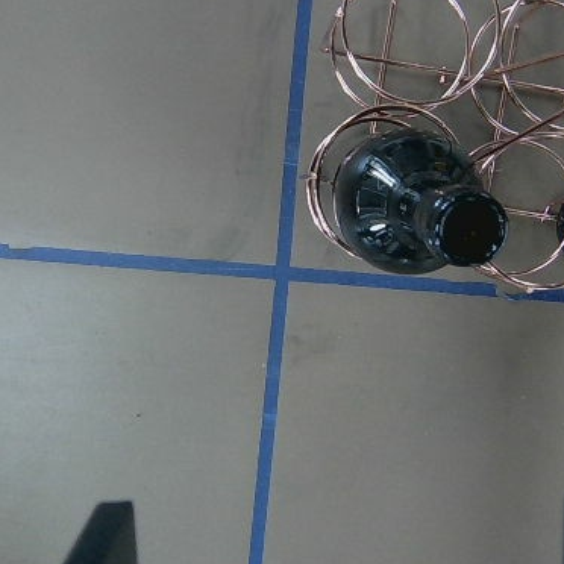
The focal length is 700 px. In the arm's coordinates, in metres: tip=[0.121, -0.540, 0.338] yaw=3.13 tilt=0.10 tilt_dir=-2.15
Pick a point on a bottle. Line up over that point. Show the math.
Bottle: pixel (388, 178)
Going straight down, the gripper lands at: (289, 330)
Error right in the picture ≈ 0.040 m
Error up in the picture ≈ 0.089 m
Picture right, in the arm's axes = (cos(yaw), sin(yaw)) = (cos(3.13), sin(3.13)) = (-1.000, 0.012)
Picture up, in the arm's axes = (-sin(yaw), cos(yaw)) = (-0.012, -1.000)
Move = error right × picture right + error up × picture up = 0.040 × (-1.000, 0.012) + 0.089 × (-0.012, -1.000) = (-0.041, -0.089) m
Goal = tip + move = (0.121, -0.540) + (-0.041, -0.089) = (0.080, -0.629) m
Distance to move = √((-0.041)² + (-0.089)²) = 0.098 m
Already lined up (within 0.02 m)? 0.098 ≥ 0.02, so no
